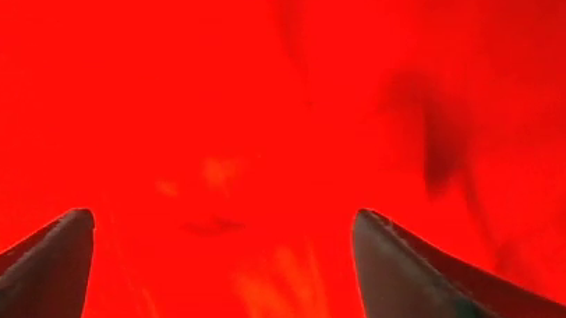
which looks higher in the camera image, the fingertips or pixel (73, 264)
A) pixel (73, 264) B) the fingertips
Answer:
B)
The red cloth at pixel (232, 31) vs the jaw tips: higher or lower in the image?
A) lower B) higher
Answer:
B)
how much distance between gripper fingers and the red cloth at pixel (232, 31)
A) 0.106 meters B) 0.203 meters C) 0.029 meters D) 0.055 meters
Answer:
A)
